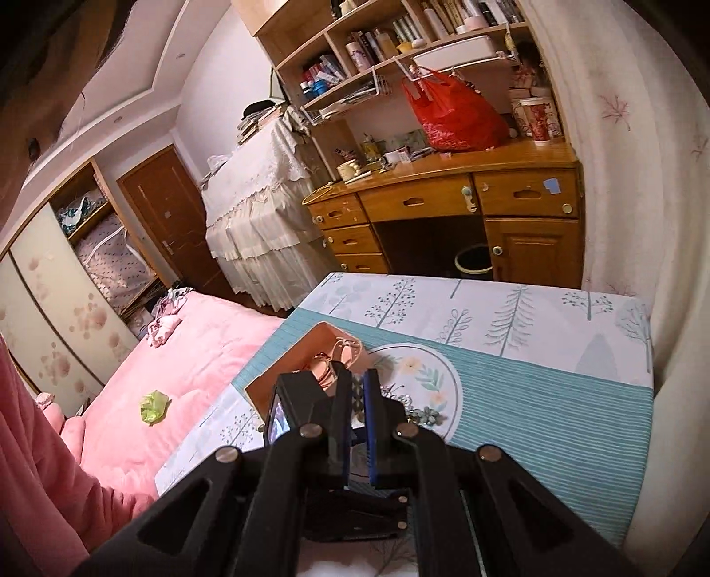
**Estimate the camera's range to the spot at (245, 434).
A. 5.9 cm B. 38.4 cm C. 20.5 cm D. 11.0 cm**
B.

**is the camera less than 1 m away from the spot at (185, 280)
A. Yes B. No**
B.

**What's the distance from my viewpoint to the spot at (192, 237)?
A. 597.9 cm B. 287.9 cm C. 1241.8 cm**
B.

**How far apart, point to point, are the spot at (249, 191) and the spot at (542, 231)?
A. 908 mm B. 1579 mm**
B.

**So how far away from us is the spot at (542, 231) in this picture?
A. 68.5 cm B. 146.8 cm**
A.

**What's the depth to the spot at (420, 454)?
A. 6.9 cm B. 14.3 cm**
A.

